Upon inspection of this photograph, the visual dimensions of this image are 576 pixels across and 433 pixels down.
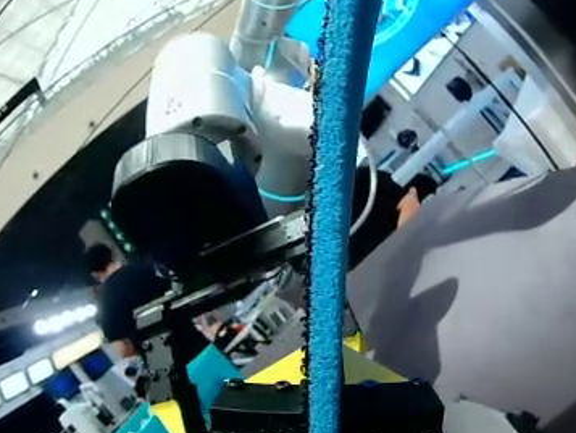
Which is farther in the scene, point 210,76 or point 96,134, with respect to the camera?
point 96,134

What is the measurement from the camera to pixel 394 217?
1372mm

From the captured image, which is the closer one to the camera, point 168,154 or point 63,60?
point 168,154

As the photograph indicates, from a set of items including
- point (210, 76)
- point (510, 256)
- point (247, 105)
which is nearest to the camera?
point (210, 76)

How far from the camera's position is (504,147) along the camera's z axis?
1770mm

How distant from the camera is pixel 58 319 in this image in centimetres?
517.8

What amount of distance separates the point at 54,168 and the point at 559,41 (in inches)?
270.05

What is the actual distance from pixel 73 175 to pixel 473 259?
21.990 feet

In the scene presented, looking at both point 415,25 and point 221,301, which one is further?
point 415,25

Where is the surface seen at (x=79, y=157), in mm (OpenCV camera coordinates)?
(-3897, -1070, 5438)

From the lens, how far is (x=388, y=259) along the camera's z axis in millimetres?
775

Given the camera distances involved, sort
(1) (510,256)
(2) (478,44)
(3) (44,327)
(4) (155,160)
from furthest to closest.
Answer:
(3) (44,327)
(2) (478,44)
(1) (510,256)
(4) (155,160)

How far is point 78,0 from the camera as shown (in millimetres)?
4105

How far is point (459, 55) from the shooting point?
298.9 centimetres

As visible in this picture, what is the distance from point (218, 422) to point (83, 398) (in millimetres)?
6128

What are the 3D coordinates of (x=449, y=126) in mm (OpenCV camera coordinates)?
(1164, -662, 2234)

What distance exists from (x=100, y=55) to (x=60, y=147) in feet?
5.806

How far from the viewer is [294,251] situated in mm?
179

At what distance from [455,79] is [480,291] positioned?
3.565 meters

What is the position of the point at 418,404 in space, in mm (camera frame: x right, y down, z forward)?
(31, 46, 70)

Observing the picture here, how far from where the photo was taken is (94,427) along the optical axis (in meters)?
4.028

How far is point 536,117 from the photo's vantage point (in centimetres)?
140.1

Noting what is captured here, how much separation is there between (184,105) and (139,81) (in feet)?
19.440
